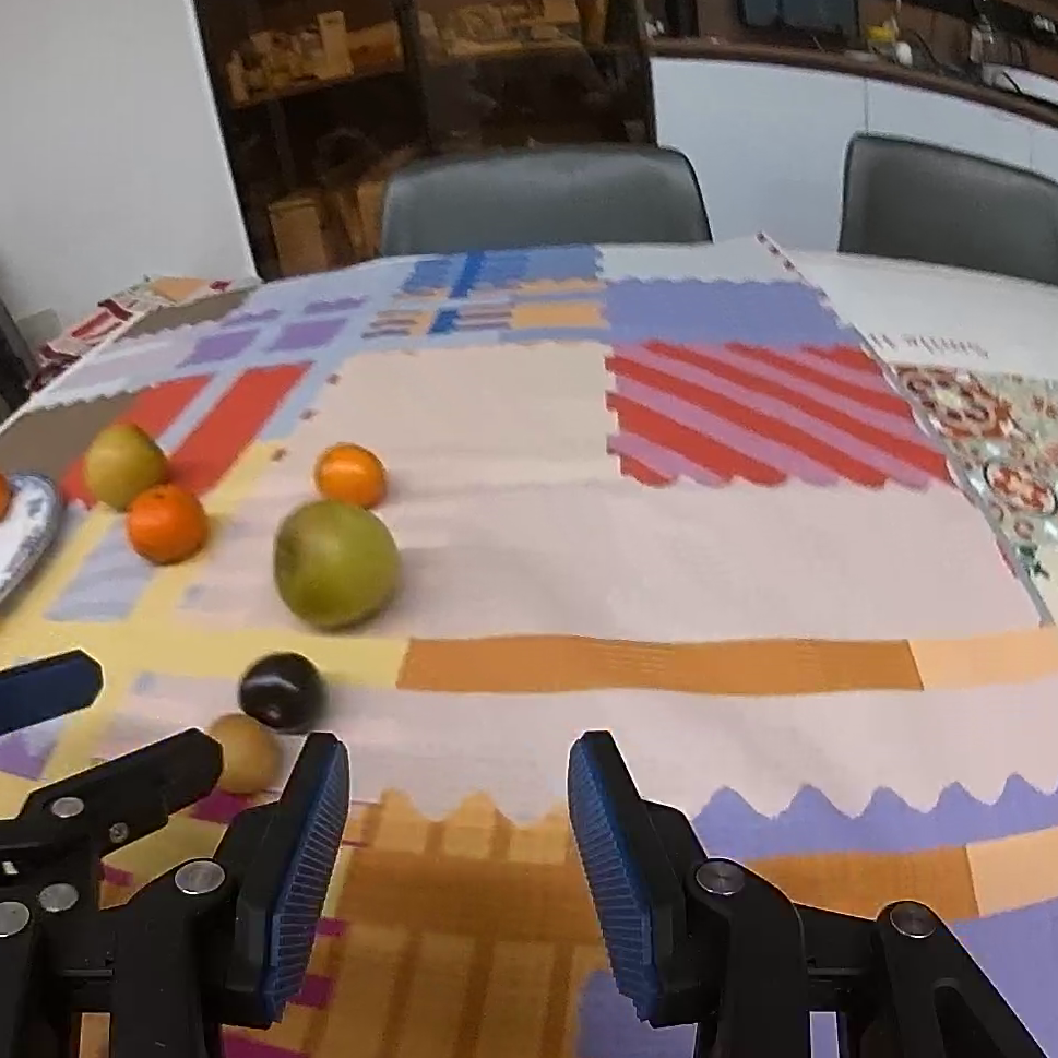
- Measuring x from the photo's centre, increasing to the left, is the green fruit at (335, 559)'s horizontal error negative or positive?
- Positive
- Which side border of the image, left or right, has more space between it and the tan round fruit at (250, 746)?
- Right
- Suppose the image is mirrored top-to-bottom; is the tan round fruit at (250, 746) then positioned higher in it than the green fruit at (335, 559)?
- Yes
